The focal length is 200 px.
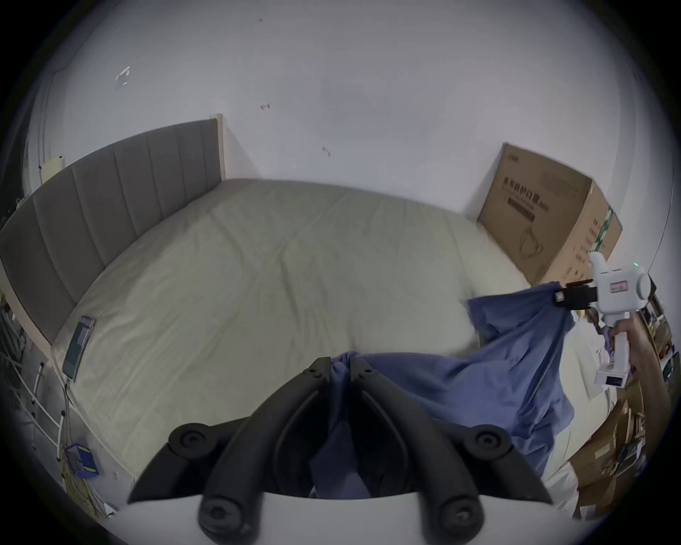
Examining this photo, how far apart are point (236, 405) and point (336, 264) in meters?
0.35

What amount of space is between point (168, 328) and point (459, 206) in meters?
1.30

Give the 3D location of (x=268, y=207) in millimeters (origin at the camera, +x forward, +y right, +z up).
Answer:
(662, -256, 233)

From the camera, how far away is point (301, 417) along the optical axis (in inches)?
2.45

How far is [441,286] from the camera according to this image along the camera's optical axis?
46.1 cm

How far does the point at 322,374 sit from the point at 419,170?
1.06 metres

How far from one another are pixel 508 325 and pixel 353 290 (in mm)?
336

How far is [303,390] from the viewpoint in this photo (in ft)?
0.24

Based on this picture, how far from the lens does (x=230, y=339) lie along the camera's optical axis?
0.29 m

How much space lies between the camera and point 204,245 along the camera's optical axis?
458 mm

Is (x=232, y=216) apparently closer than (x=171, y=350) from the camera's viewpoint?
No

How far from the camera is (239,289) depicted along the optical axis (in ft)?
1.21

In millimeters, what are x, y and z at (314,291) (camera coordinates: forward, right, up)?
(394, -52, -36)

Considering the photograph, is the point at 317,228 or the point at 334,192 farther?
the point at 334,192

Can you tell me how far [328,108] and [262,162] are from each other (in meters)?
0.44

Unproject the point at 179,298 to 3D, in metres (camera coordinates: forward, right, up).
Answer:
(0.323, -0.329, -0.051)

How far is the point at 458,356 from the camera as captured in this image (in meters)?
0.31

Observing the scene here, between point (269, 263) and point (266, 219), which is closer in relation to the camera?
point (269, 263)

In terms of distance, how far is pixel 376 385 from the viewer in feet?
0.25

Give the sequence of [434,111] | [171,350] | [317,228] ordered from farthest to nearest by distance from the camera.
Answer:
[434,111] > [317,228] > [171,350]

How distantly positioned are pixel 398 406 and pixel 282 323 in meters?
0.29

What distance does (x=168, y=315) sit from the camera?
290mm

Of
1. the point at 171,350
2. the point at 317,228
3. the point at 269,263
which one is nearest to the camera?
the point at 171,350
